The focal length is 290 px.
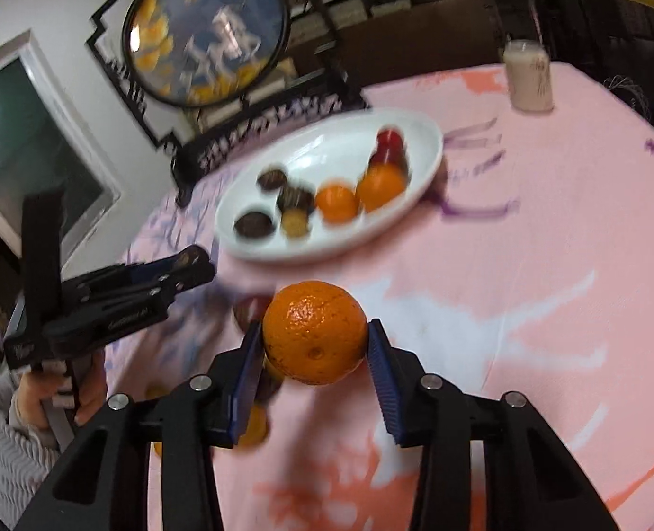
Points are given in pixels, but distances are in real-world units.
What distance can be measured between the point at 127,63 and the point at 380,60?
90.9 centimetres

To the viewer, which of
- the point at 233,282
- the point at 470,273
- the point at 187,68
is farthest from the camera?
the point at 187,68

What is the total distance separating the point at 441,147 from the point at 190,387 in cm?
24.9

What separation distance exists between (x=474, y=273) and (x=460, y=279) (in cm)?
1.1

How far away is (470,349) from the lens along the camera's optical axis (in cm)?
14.5

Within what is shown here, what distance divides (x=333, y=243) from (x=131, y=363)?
0.254m

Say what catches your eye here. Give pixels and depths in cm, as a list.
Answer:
- pale cylindrical container (528,74): 22.6 cm
- orange (315,332): 11.0 cm

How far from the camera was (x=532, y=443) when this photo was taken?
54mm

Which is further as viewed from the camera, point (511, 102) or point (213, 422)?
point (511, 102)

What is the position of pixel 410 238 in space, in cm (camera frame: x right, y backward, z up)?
(6.5, -22.0, 2.0)

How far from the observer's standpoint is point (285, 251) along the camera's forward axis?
0.214 metres

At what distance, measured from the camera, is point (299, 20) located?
88.3cm

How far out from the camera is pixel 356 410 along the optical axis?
0.150 m

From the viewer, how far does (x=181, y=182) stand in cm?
48.7

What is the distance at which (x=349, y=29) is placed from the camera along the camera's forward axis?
840mm

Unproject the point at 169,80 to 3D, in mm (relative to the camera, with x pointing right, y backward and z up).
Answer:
(-276, -380, 324)

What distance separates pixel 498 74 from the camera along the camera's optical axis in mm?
374

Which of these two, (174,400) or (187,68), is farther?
(187,68)
